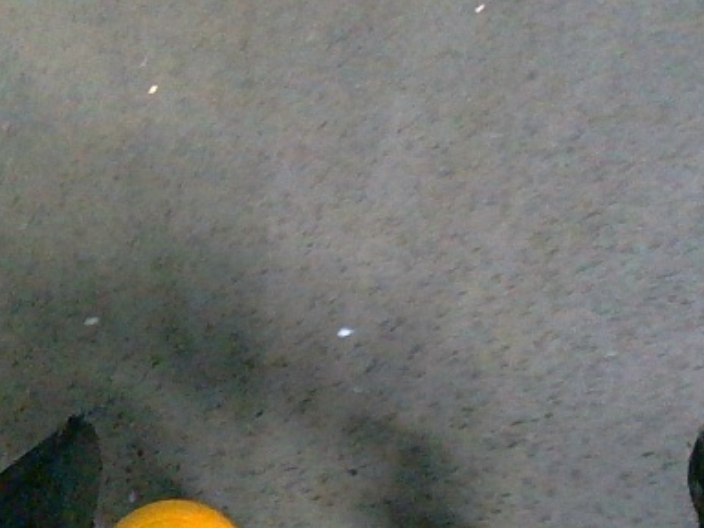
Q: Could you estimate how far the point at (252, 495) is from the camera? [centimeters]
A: 23.7cm.
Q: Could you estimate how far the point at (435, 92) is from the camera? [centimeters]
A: 35.5cm.
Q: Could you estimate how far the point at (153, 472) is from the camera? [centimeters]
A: 23.9cm.
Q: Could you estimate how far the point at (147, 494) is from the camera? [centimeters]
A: 23.4cm.
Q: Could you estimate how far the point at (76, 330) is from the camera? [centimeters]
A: 26.9cm.
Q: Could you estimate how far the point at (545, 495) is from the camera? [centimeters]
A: 24.3cm.
